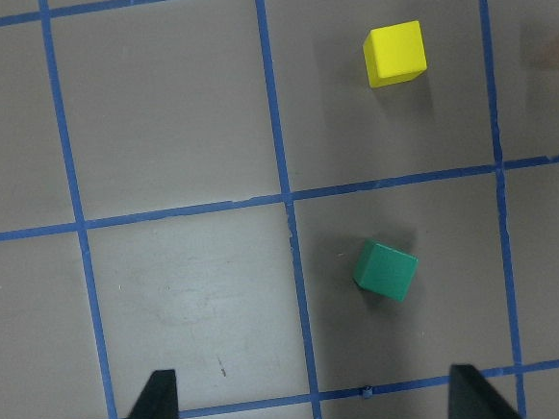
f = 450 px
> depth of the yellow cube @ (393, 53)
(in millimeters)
448 millimetres
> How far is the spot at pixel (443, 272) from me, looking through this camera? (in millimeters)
520 millimetres
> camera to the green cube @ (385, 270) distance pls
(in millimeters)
463 millimetres
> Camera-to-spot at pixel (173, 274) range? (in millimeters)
520 millimetres
